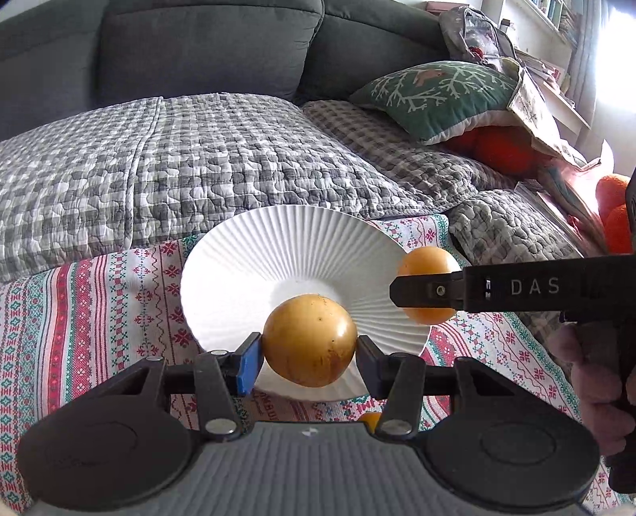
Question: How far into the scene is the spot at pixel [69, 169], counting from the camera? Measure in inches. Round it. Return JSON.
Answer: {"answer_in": 10}

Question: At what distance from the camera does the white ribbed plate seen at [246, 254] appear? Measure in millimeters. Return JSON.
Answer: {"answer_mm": 274}

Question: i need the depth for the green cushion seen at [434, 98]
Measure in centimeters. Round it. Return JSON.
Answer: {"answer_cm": 45}

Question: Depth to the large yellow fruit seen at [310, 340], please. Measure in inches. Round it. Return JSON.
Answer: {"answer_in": 5}

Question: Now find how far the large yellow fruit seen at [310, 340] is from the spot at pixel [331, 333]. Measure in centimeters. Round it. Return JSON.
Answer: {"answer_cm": 1}

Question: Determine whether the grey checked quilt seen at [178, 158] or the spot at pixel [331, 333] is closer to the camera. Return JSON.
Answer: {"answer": "spot at pixel [331, 333]"}

